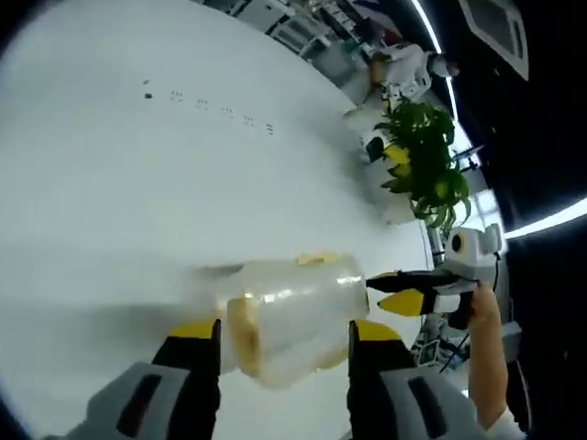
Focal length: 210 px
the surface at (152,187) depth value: 17 cm
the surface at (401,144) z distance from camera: 41 cm
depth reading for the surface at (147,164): 17 cm
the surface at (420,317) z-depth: 69 cm
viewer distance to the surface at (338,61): 180 cm
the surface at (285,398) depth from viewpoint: 19 cm
